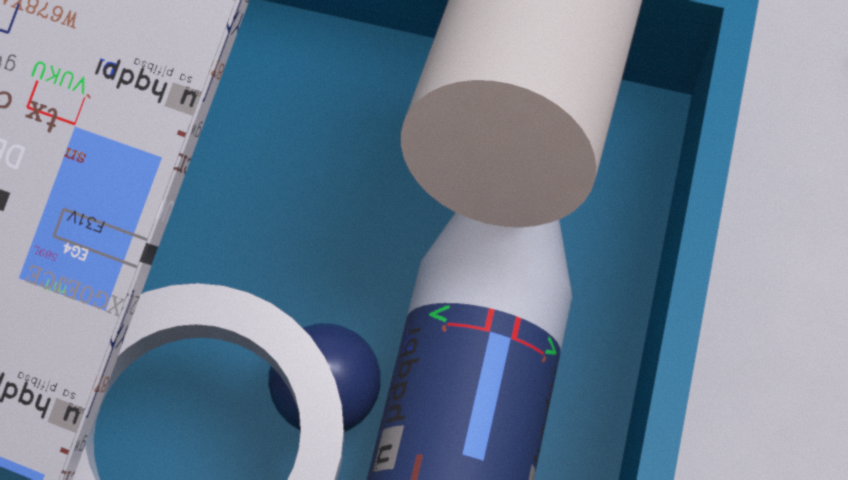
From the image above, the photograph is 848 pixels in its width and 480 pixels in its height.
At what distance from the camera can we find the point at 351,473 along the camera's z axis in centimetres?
71.6

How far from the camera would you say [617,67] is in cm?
64.5

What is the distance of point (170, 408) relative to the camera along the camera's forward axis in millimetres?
723

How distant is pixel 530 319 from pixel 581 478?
7.5cm

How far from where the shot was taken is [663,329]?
673 mm

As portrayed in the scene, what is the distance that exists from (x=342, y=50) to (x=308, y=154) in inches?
2.02

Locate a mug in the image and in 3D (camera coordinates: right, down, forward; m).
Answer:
(517, 106), at (0.031, -0.044, 0.609)

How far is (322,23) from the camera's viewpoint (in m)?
0.795

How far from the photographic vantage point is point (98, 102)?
65.1 cm

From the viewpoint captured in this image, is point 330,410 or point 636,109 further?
point 636,109

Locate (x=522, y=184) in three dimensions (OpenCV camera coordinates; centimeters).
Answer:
(3.4, -1.9, 63.4)

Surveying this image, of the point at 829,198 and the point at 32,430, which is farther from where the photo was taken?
the point at 829,198

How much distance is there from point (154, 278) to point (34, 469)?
0.125 m

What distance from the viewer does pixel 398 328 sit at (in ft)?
2.430

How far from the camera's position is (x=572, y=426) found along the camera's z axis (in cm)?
72.8

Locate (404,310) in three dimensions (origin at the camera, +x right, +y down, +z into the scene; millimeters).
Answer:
(-8, 28, 744)

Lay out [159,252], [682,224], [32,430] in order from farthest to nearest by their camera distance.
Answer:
1. [159,252]
2. [682,224]
3. [32,430]

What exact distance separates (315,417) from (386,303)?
0.317 ft
